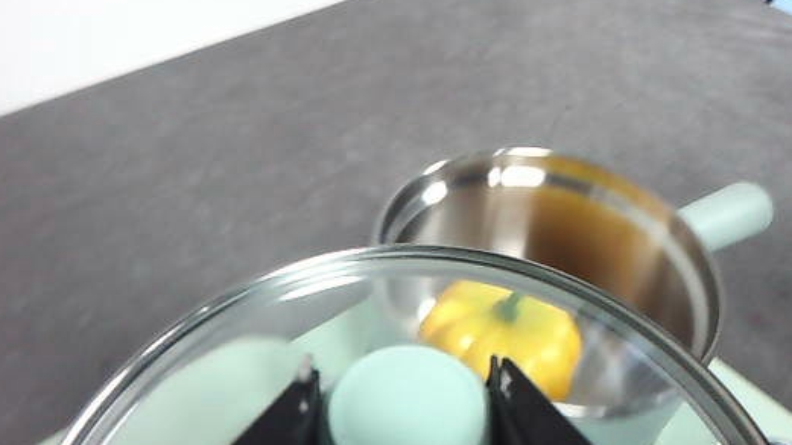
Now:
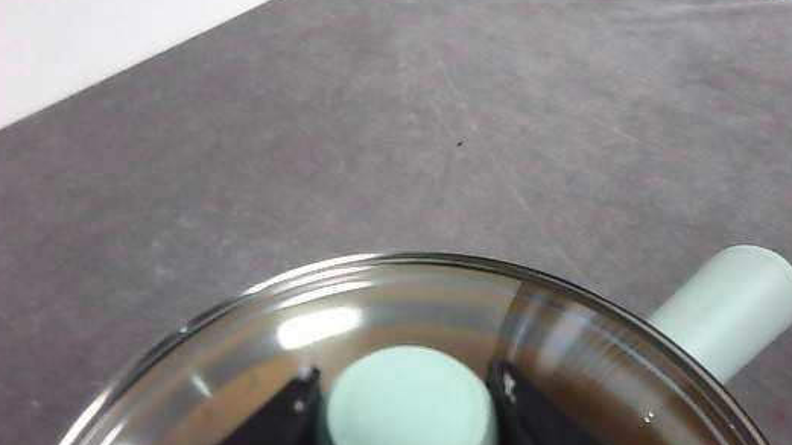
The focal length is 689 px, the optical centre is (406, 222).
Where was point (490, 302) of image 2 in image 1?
[596, 176]
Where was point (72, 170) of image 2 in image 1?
[288, 75]
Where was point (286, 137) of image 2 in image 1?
[440, 79]
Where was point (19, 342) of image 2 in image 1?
[262, 178]
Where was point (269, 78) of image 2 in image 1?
[429, 33]
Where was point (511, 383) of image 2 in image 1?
on the gripper
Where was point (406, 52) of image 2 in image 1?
[536, 31]
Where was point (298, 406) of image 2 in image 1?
on the gripper
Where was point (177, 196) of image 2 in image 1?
[361, 106]
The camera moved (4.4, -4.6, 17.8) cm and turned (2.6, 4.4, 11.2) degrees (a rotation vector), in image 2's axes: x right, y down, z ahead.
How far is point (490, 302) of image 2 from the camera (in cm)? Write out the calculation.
Match in image 1: (596, 176)
Lens distortion: small
Without the rotation = (596, 176) rotated by (-2.6, -4.4, -11.2) degrees = (531, 177)
Shift in y = 177 - 302 = -125 px
Pixels from centre = 177 - 222 = -45 px
Depth = (focal length * move down - pixels from centre * move ahead) / shift = (689 * (-4.6) - (-45) * 17.8) / (-125) = (-3169.4 - (-801)) / (-125) = -2368.4 / (-125) = 18.9 cm
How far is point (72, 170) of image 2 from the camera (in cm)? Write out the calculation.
Match in image 1: (288, 75)
Lens distortion: small
Without the rotation = (288, 75) rotated by (-2.6, -4.4, -11.2) degrees = (210, 136)
Shift in x = 210 - 72 = 138 px
Pixels from centre = 210 - 406 = -196 px
Depth = (focal length * move right - pixels from centre * move ahead) / shift = (689 * 4.4 - (-196) * 17.8) / 138 = (3031.6 - (-3488.8)) / 138 = 6520.4 / 138 = 47.2 cm
